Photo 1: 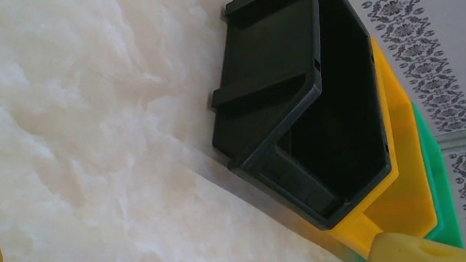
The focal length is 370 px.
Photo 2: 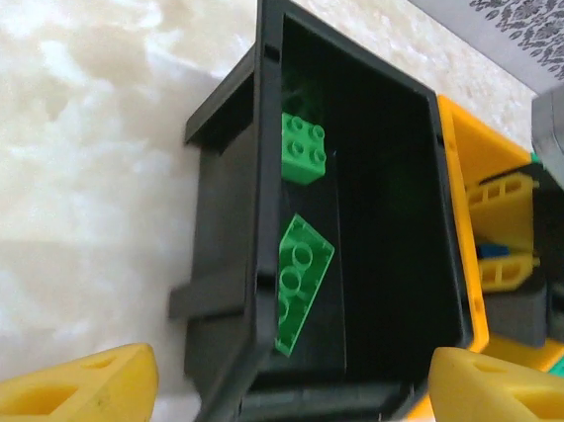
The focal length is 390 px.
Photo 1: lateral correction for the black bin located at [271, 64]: 57 millimeters to the right
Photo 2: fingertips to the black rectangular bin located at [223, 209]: 92 millimeters
